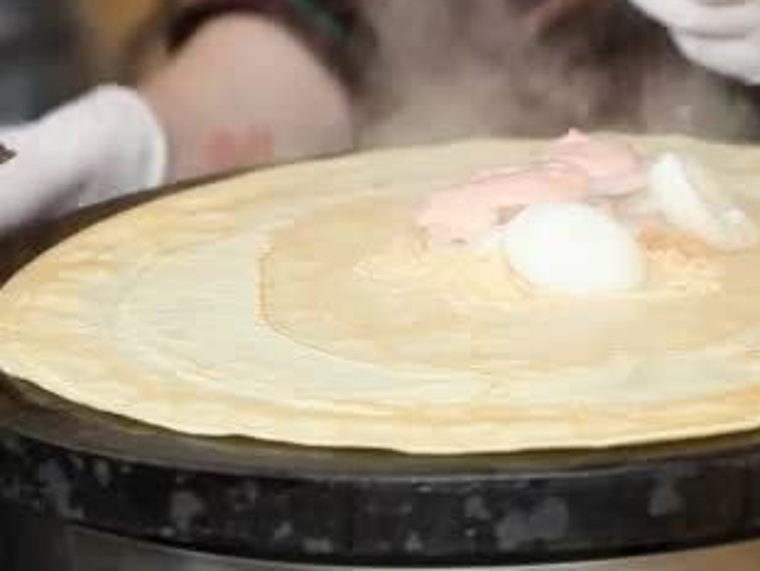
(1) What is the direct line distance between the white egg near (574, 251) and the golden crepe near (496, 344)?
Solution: Approx. 45mm.
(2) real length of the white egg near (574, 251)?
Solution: Approx. 48mm.
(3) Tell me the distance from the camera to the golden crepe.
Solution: Approx. 1180mm.
